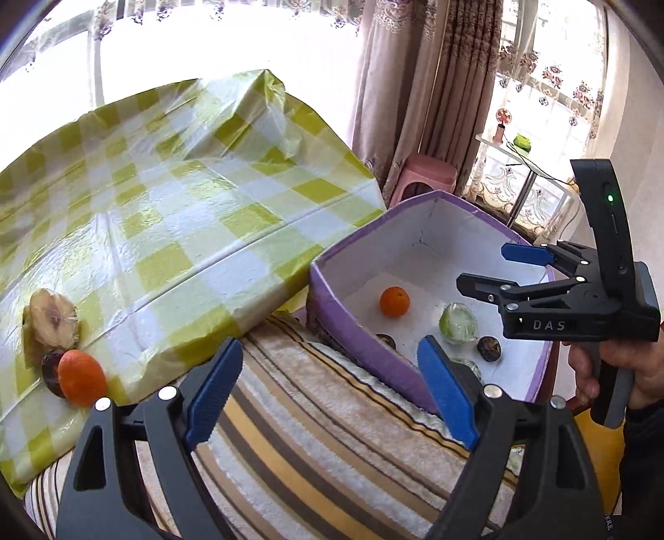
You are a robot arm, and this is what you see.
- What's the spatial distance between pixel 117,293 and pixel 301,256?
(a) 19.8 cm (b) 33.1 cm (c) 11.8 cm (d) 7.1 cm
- a
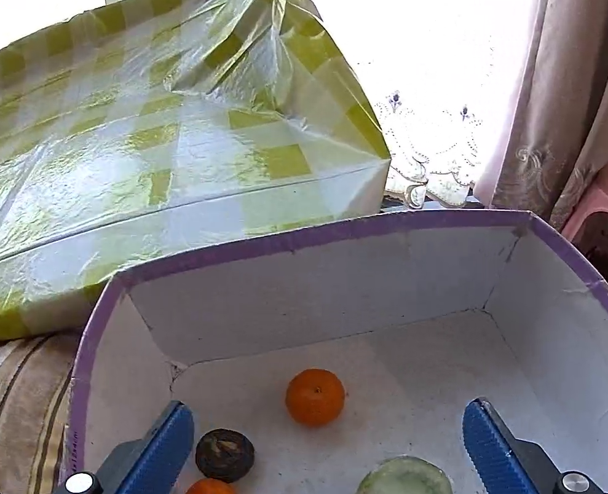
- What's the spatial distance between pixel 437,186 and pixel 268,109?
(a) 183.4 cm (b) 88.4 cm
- b
